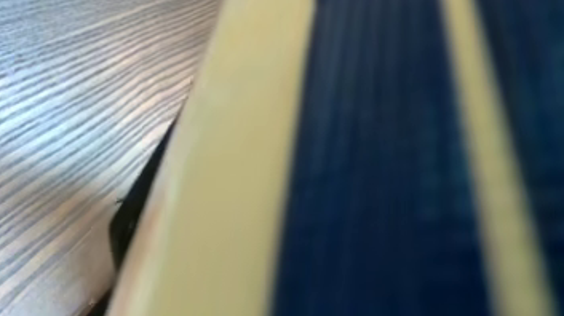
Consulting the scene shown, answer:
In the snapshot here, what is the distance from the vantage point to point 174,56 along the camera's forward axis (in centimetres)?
38.7

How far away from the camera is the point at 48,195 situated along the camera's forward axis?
11.35 inches

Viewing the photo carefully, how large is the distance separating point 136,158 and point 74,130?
9.3cm

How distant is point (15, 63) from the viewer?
229 mm

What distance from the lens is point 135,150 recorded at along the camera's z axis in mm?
375

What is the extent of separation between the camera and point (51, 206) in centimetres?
29.5

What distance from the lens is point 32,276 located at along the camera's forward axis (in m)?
0.299

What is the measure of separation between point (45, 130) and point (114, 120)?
68mm

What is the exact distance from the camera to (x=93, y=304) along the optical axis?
15.49 inches

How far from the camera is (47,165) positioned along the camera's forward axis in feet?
0.910

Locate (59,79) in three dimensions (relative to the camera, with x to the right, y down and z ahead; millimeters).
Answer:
(-114, -40, 264)

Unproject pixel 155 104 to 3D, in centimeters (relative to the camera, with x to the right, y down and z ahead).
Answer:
(-9.3, -3.9, 38.1)

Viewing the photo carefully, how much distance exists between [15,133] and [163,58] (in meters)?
0.145

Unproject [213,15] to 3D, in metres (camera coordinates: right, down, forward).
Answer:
(-0.056, -0.116, 0.426)

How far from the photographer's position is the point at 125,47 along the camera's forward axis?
0.315m
